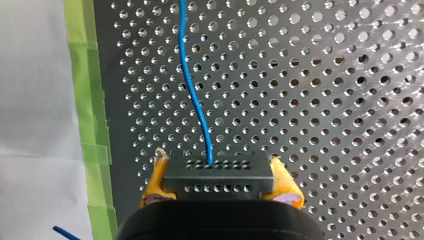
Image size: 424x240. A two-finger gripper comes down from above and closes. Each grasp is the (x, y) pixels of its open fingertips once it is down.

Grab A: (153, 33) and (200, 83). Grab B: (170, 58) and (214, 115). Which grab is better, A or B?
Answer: B

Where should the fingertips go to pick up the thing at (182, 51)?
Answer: [[141, 20], [210, 98]]

